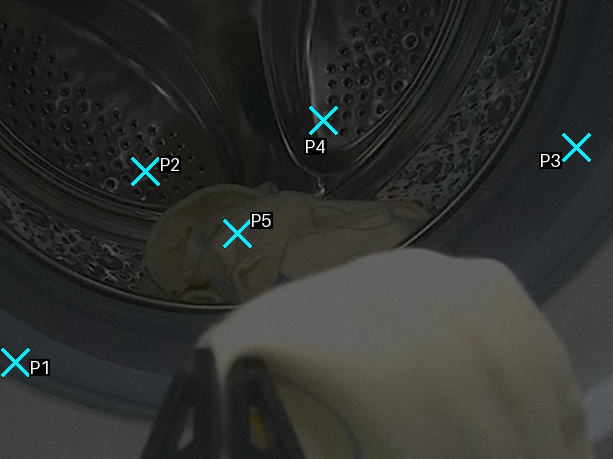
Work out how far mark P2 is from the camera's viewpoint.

Depth: 58.9 cm.

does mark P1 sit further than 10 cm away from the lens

Yes.

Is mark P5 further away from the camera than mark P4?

No.

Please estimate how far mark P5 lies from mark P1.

Close to 22.7 cm.

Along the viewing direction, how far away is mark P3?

That's 27.5 cm.

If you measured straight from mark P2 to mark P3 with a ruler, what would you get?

Looks like 40.9 cm.

